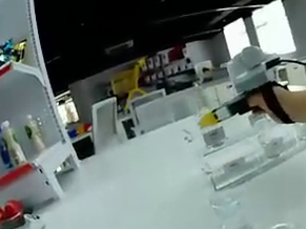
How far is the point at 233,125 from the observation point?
1.562 ft

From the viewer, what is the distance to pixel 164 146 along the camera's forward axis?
89.1 centimetres

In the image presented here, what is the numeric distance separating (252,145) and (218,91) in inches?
91.33

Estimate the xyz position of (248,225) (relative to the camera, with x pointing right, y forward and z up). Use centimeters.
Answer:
(11.7, 23.7, -14.1)

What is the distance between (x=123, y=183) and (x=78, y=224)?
0.21 meters

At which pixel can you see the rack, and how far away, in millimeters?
(259, 155), 432 millimeters

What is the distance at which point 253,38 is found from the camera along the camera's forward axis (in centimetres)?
521.0

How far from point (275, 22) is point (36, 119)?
218.05 inches

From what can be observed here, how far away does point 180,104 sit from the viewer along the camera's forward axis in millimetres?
1370

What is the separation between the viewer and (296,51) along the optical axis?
3971 mm

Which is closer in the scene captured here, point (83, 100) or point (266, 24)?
point (266, 24)

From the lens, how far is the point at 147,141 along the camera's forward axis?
109.4cm

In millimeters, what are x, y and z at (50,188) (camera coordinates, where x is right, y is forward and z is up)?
(-393, 726, -247)

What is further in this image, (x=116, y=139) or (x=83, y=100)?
(x=83, y=100)

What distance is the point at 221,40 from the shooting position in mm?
5595

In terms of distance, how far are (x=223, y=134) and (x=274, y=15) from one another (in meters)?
5.56

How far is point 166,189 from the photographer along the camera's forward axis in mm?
524

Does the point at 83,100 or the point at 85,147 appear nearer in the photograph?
the point at 85,147
